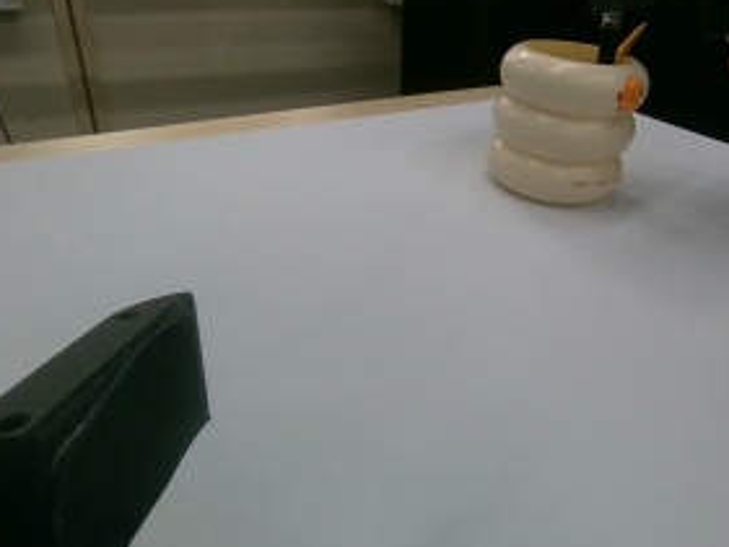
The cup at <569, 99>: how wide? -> approximately 96 millimeters
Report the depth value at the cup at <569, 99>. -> approximately 363 millimeters
